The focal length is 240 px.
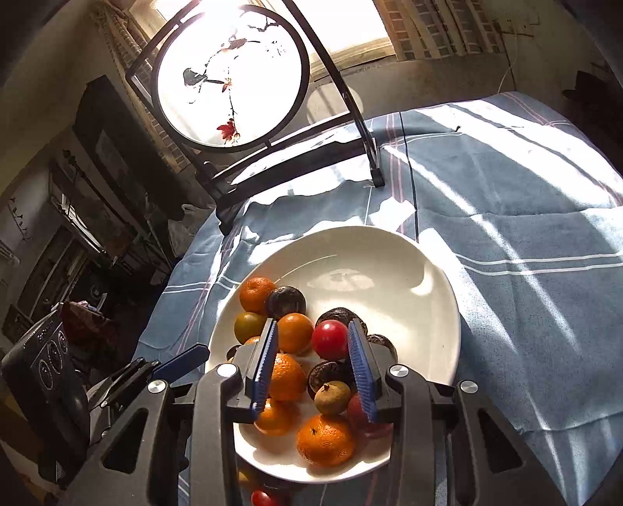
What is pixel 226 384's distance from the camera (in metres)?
0.072

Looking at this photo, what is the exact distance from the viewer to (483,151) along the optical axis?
282 mm

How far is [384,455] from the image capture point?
11.3cm

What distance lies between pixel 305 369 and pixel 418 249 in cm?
15.1

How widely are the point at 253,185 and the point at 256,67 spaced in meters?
0.254

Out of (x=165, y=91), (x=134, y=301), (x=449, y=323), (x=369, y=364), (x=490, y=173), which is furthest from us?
(x=134, y=301)

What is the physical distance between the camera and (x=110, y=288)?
8.699 feet

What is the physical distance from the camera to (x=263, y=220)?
44.7 cm

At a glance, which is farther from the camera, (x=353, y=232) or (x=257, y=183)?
(x=257, y=183)

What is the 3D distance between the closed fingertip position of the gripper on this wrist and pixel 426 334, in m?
0.103

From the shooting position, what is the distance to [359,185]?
38.1 cm

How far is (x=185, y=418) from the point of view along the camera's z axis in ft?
0.207

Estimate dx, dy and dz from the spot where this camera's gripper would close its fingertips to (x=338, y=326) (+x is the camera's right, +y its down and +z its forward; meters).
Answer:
(0.018, 0.009, 0.044)

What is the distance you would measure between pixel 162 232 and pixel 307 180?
1.634 metres

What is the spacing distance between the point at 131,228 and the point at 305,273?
2.204 meters

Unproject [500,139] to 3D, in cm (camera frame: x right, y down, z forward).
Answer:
(32.6, -21.9, 27.7)

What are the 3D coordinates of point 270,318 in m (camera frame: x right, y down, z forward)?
(-0.022, 0.027, 0.118)

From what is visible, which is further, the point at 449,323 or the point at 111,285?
the point at 111,285

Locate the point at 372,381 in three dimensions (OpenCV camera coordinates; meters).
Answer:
(0.021, 0.041, 0.075)

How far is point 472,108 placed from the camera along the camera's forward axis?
37.2 centimetres

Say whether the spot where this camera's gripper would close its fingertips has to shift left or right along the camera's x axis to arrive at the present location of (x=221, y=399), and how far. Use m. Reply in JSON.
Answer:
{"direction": "left", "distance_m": 0.031}

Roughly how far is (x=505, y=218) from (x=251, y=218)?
42.9 centimetres

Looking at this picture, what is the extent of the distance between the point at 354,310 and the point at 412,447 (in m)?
0.184

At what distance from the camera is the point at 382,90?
2.546ft

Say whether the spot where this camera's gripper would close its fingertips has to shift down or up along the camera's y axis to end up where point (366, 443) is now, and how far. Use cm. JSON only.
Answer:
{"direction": "down", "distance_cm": 8.9}

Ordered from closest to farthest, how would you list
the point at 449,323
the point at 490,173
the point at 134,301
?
the point at 449,323
the point at 490,173
the point at 134,301
